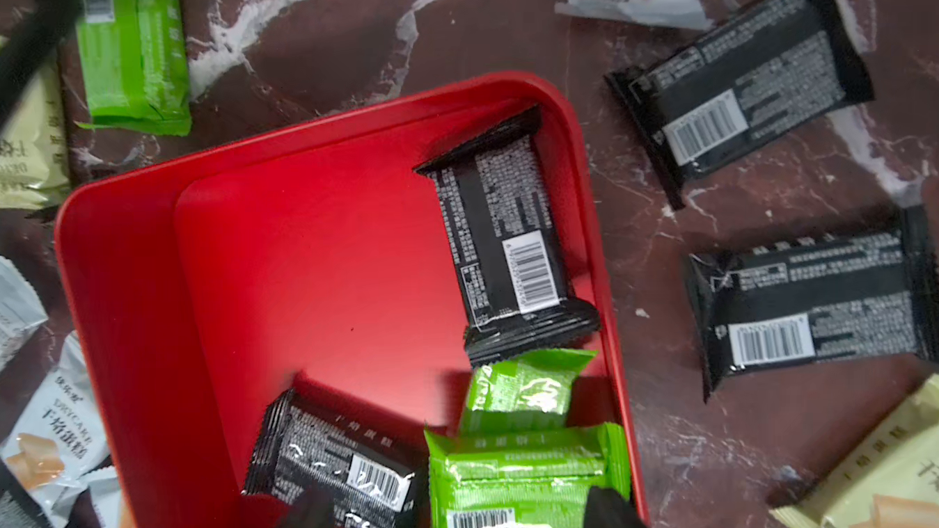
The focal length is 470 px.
Operator: Which direction, right or left, takes the gripper farther from the green packet @ (131, 37)?
Robot: right
Operator: Considering the location of the cream packet @ (938, 475), what displacement along the camera's left/right, up/down and forward/back would the green packet @ (131, 37) need to reach it?
Robot: 31.5 cm right, 16.1 cm down, 2.9 cm back
Operator: Compared to the green packet @ (131, 37), is the black cookie packet @ (837, 298) more to the left or to the right in this photo?
Robot: right
Operator: With respect to the picture, does the black cookie packet @ (837, 298) head down or up to reach the green packet @ (131, 37)?
Robot: up
Operator: Would a 3 cm forward shift leave the gripper's fingertips beyond the black cookie packet @ (837, 298)? (Y/N)
Robot: N
